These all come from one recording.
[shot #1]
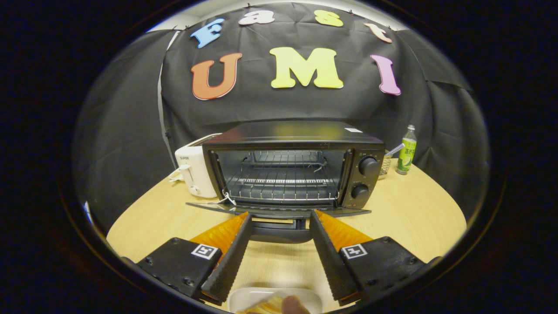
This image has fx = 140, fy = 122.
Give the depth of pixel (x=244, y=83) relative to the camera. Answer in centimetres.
56.3
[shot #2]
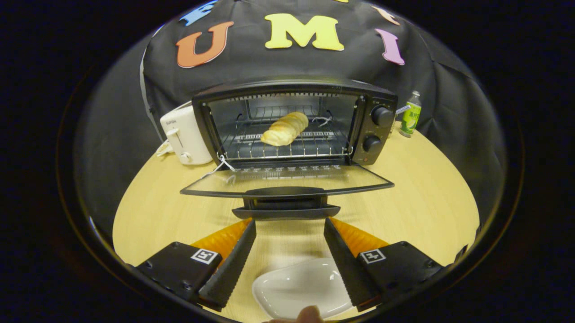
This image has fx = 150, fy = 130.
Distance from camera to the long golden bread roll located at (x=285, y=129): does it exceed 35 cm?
no
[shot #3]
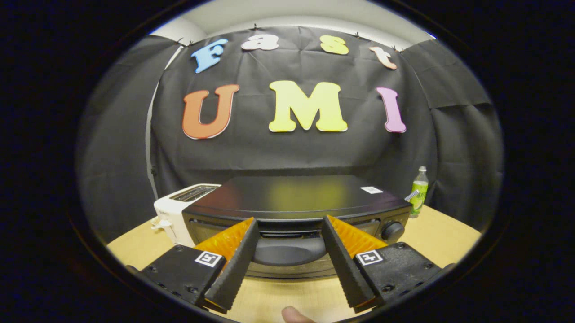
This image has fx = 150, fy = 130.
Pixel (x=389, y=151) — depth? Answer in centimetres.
60.9
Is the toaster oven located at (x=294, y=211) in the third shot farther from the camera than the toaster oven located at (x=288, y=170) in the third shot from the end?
no
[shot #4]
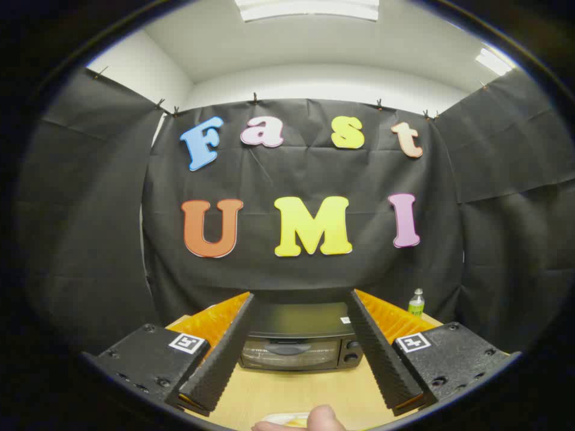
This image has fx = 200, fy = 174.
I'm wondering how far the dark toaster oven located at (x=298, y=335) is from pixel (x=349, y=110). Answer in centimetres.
139.1
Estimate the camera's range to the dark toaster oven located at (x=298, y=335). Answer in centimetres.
38.0
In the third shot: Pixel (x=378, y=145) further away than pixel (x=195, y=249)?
yes
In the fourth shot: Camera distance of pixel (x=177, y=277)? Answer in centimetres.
79.3
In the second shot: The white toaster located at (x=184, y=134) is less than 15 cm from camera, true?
no
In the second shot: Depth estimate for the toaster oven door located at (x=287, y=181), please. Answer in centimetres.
27.7
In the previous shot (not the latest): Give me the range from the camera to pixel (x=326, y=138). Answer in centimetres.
59.1
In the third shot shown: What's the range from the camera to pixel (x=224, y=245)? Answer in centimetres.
8.9
